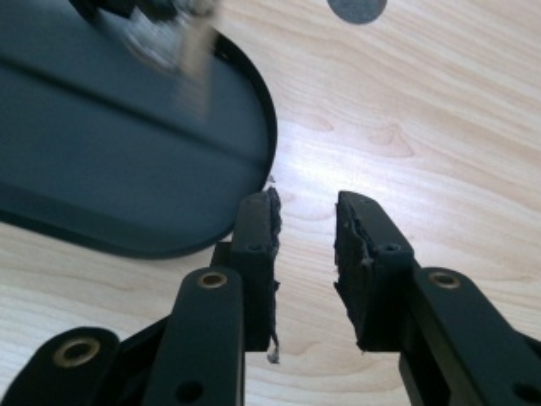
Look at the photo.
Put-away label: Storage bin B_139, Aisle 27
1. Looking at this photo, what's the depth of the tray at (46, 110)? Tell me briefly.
It's 9.4 inches away.
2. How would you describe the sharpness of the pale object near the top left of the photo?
The pale object near the top left appears blurred.
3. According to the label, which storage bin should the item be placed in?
B_139
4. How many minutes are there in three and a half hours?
210 minutes
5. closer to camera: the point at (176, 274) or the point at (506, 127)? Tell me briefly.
Should be the point at (176, 274).
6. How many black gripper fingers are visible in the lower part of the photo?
Two
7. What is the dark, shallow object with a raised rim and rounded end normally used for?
Holding or carrying items
